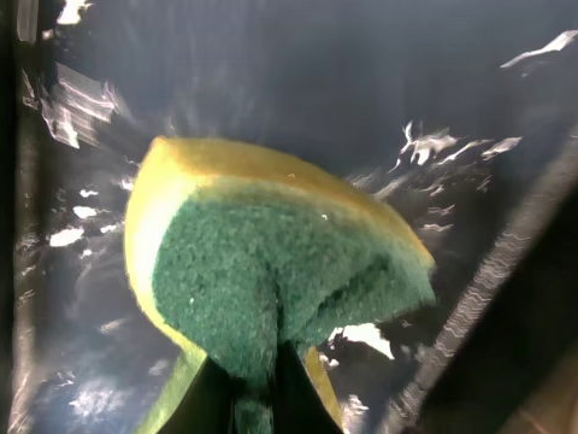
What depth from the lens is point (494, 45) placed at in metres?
0.11

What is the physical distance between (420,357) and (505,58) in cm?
11.8

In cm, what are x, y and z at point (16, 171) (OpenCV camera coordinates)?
(-8.4, -1.4, 11.2)

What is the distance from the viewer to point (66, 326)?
0.465 ft

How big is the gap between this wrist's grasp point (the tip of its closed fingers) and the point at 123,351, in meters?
0.08

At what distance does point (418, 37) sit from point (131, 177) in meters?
0.09

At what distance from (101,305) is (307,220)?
9.6cm

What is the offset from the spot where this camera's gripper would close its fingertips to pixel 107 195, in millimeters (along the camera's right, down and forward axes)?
(-48, -41, 25)

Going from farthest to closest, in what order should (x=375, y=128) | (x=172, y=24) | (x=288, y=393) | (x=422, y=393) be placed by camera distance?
1. (x=422, y=393)
2. (x=375, y=128)
3. (x=172, y=24)
4. (x=288, y=393)

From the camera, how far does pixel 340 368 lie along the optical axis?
0.550 ft

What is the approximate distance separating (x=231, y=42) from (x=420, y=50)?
53 mm

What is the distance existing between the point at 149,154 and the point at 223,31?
41 millimetres

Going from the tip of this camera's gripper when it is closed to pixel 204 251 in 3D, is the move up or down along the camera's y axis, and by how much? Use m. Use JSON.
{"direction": "up", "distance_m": 0.027}

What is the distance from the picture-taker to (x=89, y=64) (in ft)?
0.34

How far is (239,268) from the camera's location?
0.262 feet

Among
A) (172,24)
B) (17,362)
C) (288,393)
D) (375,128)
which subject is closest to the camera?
(288,393)

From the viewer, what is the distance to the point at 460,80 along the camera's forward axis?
0.12 m

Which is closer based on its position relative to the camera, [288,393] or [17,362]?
[288,393]

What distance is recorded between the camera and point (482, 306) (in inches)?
6.26

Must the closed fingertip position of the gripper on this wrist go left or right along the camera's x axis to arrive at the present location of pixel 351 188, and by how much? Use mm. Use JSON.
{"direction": "right", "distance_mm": 29}

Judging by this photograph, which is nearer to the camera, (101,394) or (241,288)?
(241,288)

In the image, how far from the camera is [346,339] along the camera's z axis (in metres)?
0.16

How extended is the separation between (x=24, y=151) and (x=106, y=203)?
0.03 meters

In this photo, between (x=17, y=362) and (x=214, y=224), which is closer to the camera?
(x=214, y=224)

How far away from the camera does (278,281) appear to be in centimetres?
8.2

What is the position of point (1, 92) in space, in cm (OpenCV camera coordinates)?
(-7.9, -3.4, 10.0)

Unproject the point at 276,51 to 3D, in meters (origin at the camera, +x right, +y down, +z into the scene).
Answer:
(-0.004, -0.045, 0.107)
